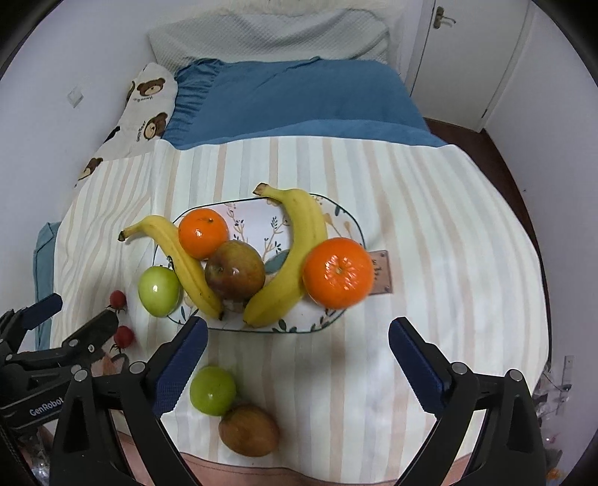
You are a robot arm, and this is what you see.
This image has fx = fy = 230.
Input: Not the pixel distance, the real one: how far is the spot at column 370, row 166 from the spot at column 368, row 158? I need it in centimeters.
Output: I'd say 1.7 centimeters.
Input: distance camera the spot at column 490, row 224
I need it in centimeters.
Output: Close to 21.7 centimeters.
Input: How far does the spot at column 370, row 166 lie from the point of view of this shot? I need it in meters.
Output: 0.302 meters or so.
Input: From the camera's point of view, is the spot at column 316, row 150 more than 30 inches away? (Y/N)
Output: N
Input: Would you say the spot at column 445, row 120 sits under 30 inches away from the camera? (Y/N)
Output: N
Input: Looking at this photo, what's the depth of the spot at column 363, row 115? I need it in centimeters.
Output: Roughly 78.0 centimeters.
